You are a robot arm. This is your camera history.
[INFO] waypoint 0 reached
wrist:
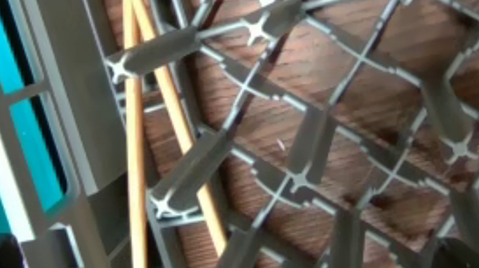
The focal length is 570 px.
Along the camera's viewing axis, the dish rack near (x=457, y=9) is two hundred forty-six millimetres out.
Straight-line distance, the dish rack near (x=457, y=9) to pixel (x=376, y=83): fifty millimetres.
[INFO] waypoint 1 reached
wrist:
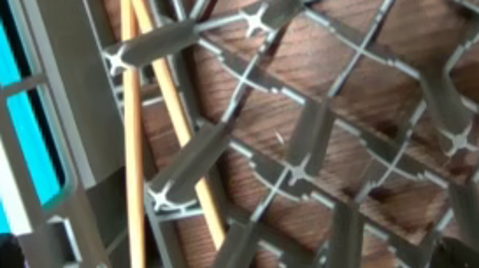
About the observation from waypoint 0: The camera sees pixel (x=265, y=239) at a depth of three hundred seven millimetres.
